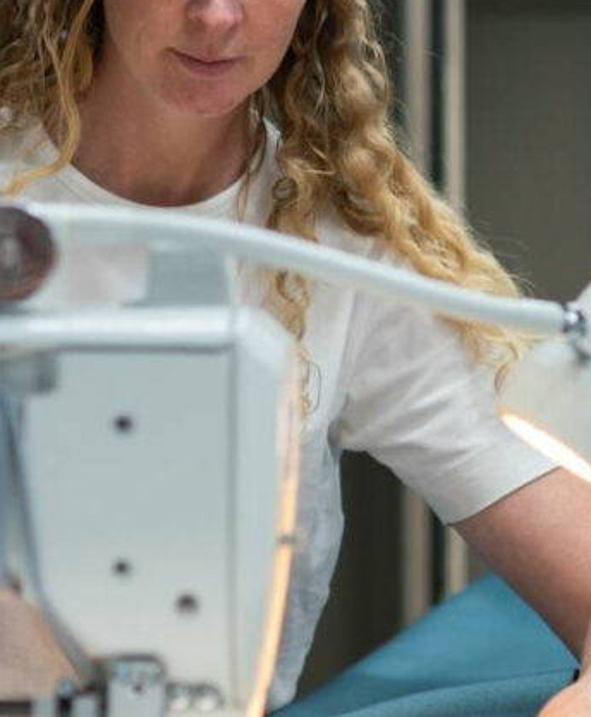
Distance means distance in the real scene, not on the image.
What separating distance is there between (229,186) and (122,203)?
103 millimetres

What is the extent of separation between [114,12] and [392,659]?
0.57m

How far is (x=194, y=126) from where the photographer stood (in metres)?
1.75

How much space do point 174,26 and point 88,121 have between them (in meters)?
0.20

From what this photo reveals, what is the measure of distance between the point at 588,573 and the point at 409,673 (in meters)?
0.18

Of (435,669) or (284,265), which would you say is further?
(435,669)

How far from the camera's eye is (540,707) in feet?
5.09

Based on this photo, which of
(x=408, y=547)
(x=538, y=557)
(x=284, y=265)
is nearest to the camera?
(x=284, y=265)

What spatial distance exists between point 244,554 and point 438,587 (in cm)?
230

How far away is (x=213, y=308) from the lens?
1125mm

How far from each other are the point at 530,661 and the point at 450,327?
28cm

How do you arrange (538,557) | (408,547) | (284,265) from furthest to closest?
(408,547)
(538,557)
(284,265)

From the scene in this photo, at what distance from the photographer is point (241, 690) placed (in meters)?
1.12

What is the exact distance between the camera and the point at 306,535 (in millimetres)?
1782

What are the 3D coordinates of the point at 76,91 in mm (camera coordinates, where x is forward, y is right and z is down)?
(1788, -183, -222)

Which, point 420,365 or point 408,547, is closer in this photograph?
point 420,365

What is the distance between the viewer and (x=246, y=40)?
5.29 feet

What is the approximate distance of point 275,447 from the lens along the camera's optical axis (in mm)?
1113

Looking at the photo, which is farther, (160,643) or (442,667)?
(442,667)

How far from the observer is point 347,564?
367 centimetres

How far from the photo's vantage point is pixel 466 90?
3740 mm

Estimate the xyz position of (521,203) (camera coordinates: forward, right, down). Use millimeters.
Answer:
(3720, 394, -269)

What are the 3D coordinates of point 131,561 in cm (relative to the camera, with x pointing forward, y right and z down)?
(110, -8, 10)
